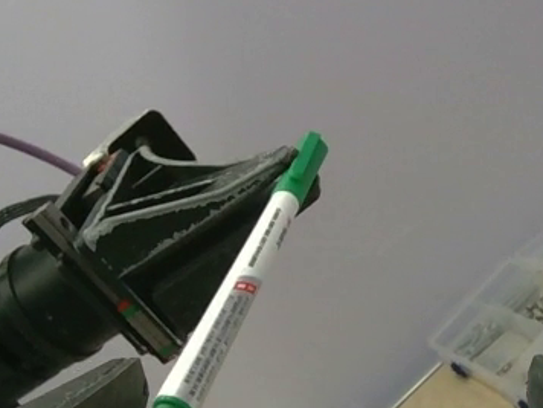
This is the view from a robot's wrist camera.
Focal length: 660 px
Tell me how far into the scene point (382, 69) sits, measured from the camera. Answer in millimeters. I'd estimate 719mm.
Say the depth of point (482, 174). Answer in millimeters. Roughly 752mm from the viewpoint.
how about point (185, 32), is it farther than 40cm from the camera Yes.
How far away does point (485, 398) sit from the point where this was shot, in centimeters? 60.5cm.
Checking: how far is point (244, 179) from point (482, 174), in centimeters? 57.1cm
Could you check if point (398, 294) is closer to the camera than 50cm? No.
